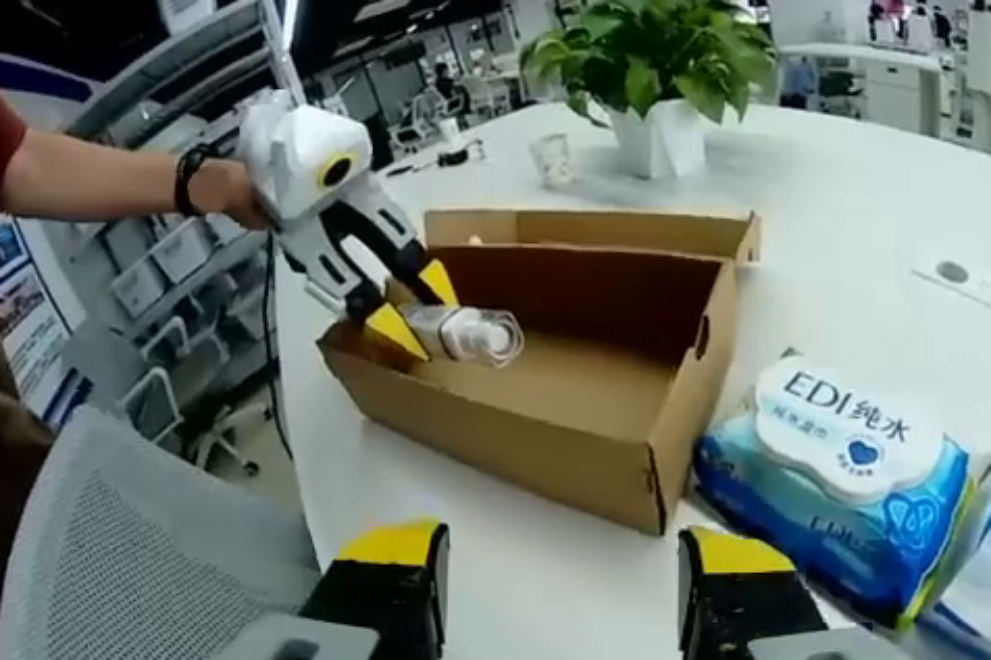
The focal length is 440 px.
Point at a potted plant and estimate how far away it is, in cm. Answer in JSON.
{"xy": [661, 61], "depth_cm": 51.6}
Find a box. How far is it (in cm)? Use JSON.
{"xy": [619, 298], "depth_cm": 33.8}
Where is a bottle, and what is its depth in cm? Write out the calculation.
Location: (452, 332)
Edges: (458, 359), (464, 307)
Apparent span = √((464 − 458)² + (359 − 307)²) = 52 px
Real span ≈ 3.1 cm
Distance from the camera = focal length × real span / apparent span = 440 × 3.1 / 52 = 26.2 cm
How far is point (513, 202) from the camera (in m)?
0.726
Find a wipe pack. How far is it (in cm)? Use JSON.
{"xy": [827, 467], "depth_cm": 16.4}
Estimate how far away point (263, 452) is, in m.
1.480
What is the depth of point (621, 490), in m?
0.211
